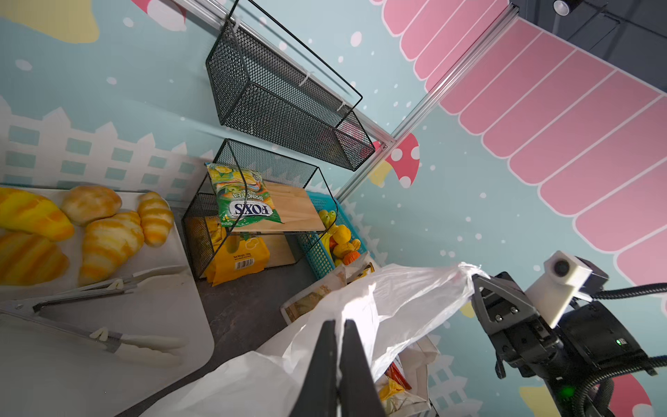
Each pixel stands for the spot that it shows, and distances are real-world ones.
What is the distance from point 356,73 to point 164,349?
2.261ft

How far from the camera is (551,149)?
0.642 m

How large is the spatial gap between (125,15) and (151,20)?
0.031 m

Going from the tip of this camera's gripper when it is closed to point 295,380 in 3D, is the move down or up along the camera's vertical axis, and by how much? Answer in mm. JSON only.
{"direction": "down", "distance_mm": 27}

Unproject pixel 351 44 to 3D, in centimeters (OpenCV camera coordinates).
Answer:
(3.4, -35.4, 56.4)

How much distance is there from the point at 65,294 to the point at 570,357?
2.355ft

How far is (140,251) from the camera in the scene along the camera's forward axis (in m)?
0.464

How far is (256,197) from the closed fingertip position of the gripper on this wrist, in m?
0.444

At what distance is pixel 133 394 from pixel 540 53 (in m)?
1.159

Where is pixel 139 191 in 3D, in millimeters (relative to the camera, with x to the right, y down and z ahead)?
(-470, -22, 552)

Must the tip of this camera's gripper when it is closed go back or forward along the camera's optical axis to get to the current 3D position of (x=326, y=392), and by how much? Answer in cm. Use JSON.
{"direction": "back", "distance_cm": 3.4}

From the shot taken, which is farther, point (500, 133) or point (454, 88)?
point (454, 88)

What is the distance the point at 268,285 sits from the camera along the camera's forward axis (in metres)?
0.628

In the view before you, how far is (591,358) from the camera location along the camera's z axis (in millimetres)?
294

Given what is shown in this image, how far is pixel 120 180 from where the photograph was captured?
512 millimetres

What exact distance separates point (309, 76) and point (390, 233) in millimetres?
597

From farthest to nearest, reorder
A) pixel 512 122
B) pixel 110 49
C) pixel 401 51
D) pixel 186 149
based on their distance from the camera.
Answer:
1. pixel 512 122
2. pixel 401 51
3. pixel 186 149
4. pixel 110 49

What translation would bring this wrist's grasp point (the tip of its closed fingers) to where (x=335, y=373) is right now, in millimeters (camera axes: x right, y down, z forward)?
(0, -3, -25)

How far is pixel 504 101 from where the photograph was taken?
720 mm

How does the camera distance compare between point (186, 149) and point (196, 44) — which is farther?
point (186, 149)

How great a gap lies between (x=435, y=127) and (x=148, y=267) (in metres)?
0.894

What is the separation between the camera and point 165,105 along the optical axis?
17.88 inches

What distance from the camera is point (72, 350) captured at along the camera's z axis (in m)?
0.330

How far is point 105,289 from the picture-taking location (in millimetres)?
372

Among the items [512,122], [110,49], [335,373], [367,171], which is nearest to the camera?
[335,373]

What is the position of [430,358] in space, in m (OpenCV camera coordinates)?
(0.207, 0.330, 0.523)

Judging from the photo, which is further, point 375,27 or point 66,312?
point 375,27
